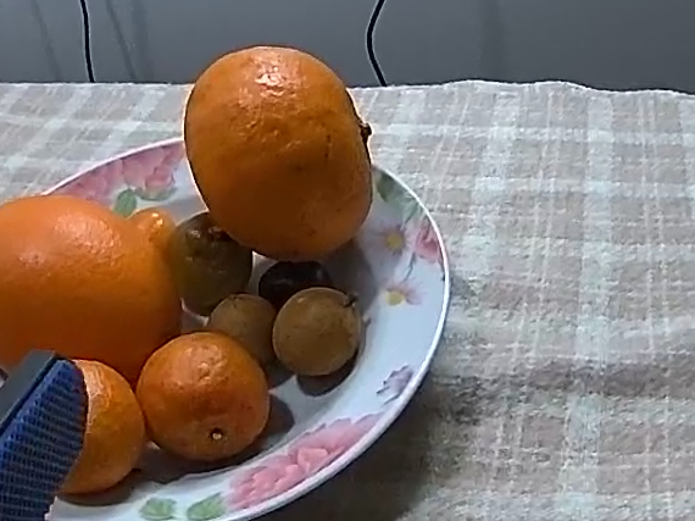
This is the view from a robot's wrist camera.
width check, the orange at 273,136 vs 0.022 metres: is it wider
Yes

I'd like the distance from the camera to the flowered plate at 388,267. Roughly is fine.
25 centimetres

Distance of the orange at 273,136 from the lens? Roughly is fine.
22 centimetres

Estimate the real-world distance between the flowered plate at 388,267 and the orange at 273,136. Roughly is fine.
6 centimetres

